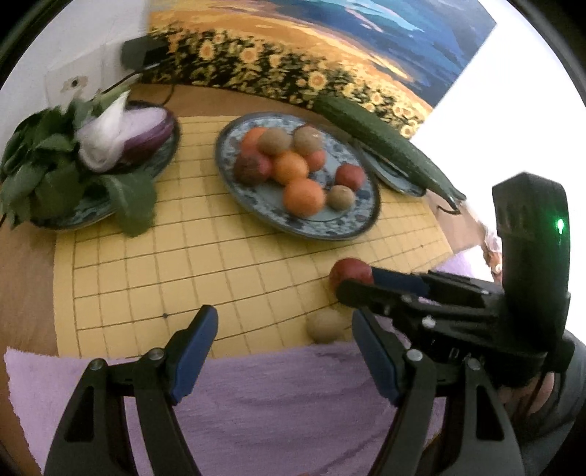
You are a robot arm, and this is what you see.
(1) how far away is pixel (463, 281) from pixel (235, 321)
Report lengths in cm.
Solution: 17.7 cm
(2) Determine whether pixel (235, 321) is located at a distance greater than 18 cm from the camera.
Solution: Nope
(3) How far from pixel (111, 124) is pixel (160, 308)? Report lengths in cm.
Solution: 13.6 cm
(4) What's the camera depth reading for pixel (316, 413)? Report lengths in cm.
Solution: 11.6 cm
(5) What depth would a depth sensor at the camera report for pixel (463, 281)? Report lengths in cm.
Solution: 13.7 cm
(6) Give me the depth of pixel (160, 308). Report lengths in cm.
Solution: 12.5 cm
